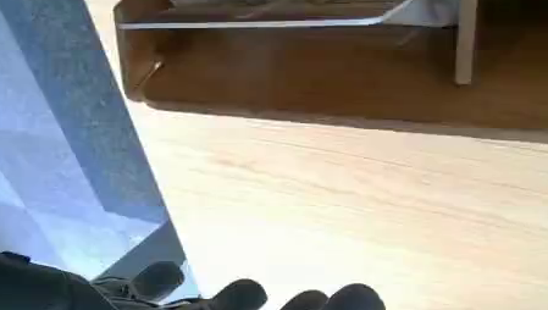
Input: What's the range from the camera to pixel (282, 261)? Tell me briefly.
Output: 0.469 m or so.
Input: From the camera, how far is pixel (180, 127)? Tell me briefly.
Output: 0.382 m or so.
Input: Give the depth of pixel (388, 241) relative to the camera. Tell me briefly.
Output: It's 0.391 m away.
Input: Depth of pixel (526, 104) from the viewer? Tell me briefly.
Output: Its depth is about 0.130 m.
